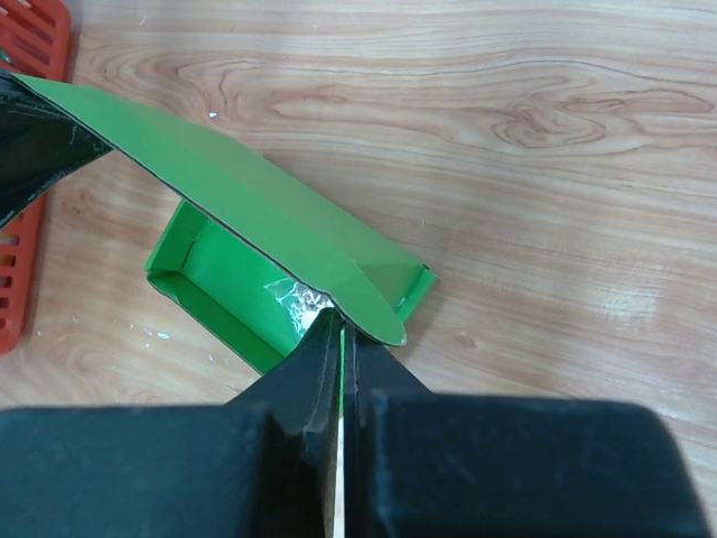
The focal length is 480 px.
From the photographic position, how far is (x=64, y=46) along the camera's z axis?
33.6cm

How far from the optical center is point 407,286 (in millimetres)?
209

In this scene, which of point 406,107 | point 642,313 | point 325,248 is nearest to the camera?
point 325,248

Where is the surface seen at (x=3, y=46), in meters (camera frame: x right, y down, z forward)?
(-0.226, -0.142, 0.294)

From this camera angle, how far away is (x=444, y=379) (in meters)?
0.216

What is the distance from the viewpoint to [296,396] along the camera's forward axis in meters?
0.082

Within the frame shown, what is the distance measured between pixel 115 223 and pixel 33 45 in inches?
5.39

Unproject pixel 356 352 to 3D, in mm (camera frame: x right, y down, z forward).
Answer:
(0, 18, 106)

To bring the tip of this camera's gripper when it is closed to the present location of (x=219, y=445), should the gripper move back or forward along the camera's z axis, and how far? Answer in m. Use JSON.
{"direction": "back", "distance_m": 0.117}

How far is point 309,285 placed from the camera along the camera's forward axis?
0.399 feet

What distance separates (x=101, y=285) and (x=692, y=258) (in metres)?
0.320

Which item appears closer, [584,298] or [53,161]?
[53,161]

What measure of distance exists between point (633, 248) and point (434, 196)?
3.37 inches

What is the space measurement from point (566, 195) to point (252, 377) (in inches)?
6.93

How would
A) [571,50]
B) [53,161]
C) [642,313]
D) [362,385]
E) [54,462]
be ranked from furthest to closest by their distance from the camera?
1. [571,50]
2. [642,313]
3. [53,161]
4. [362,385]
5. [54,462]

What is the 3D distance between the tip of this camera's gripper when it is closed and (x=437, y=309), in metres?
0.086

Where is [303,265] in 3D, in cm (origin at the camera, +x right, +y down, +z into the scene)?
(-1.5, -0.1, 12.7)

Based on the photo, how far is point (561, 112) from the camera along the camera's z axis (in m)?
0.212

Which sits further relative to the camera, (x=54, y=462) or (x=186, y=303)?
(x=186, y=303)

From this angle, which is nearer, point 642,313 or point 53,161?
point 53,161

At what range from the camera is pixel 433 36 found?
0.240 m

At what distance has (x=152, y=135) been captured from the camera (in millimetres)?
148

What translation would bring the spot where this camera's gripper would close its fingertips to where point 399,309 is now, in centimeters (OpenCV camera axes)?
(3.0, 0.1, 6.7)

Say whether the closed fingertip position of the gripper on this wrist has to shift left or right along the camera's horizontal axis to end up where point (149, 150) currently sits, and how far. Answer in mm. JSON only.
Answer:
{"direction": "left", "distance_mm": 51}

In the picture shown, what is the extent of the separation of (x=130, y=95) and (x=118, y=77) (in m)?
0.021

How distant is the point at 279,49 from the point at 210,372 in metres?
0.189

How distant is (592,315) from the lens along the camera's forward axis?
197mm
